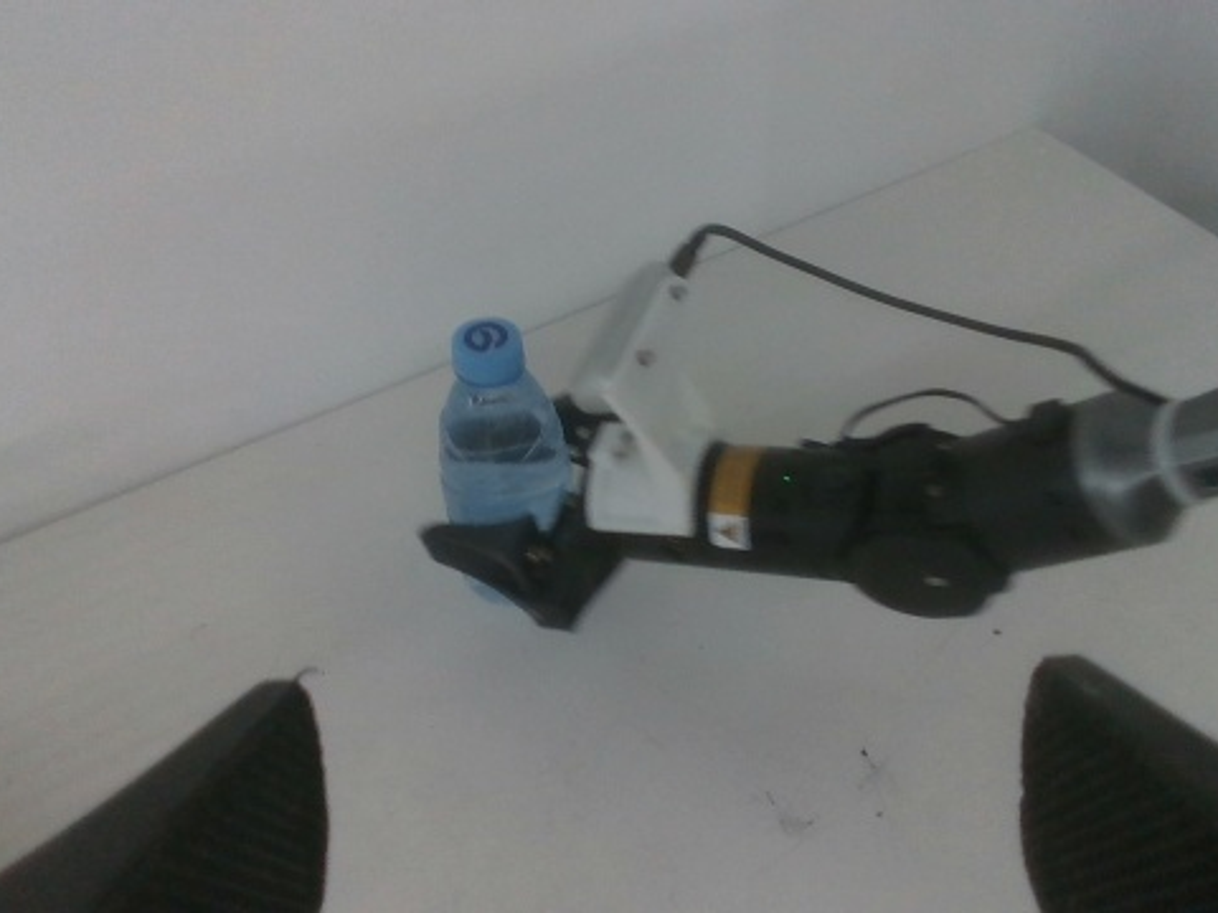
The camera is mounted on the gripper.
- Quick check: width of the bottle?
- 5.2 cm
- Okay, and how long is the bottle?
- 9.2 cm
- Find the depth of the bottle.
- 50.2 cm
